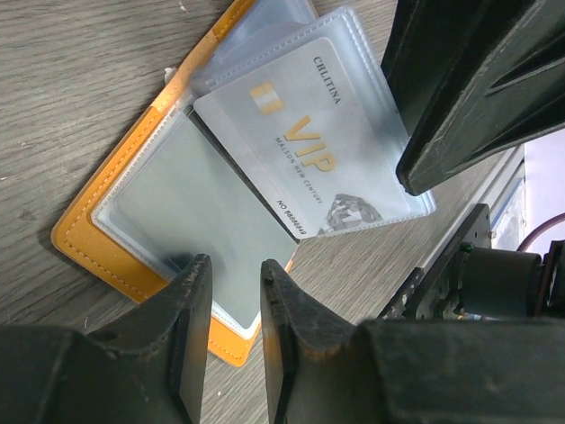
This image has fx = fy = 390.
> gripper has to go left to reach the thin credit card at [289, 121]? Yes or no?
No.
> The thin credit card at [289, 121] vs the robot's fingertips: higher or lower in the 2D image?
Higher.
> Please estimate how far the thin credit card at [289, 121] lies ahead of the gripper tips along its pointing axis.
Around 3.1cm.
